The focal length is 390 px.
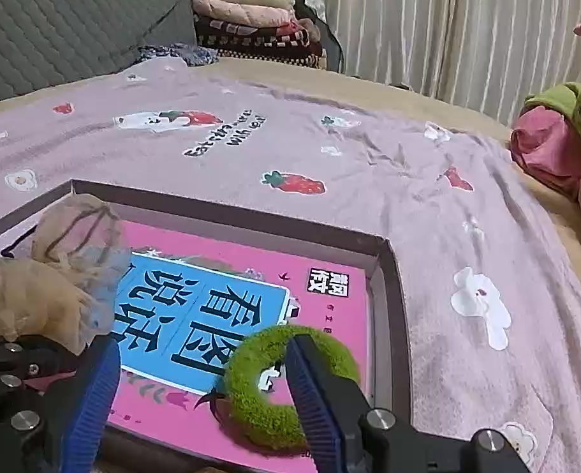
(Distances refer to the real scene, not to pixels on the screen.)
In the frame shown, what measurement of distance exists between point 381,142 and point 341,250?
40.4cm

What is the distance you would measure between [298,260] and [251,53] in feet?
5.729

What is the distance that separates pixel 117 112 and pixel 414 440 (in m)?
0.666

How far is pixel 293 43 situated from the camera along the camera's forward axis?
1.771 metres

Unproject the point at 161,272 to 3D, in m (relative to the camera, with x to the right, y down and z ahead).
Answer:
(-0.094, 0.026, 0.275)

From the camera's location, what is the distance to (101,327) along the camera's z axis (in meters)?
0.154

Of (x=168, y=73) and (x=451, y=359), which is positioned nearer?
(x=451, y=359)

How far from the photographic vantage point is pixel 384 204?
46.3cm

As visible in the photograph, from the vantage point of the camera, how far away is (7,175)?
0.347m

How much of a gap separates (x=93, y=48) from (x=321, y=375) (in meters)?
1.262

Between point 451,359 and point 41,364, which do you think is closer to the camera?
point 41,364

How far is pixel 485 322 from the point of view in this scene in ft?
0.925

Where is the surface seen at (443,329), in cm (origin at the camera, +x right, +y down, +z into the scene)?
(11.7, 6.7, 27.3)

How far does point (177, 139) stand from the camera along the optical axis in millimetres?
535

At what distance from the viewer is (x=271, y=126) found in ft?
2.113

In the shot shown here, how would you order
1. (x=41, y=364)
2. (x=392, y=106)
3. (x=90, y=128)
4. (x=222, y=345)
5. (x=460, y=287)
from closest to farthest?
(x=41, y=364), (x=222, y=345), (x=460, y=287), (x=90, y=128), (x=392, y=106)

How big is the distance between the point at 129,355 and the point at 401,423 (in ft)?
0.543

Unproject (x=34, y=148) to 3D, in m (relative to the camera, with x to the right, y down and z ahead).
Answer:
(-0.322, -0.117, 0.416)

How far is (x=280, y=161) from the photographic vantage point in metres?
0.520

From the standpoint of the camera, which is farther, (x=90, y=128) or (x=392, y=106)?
(x=392, y=106)

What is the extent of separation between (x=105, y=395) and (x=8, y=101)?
0.905 m

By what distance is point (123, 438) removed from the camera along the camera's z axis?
12.8cm

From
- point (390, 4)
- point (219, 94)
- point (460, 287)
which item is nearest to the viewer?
point (460, 287)
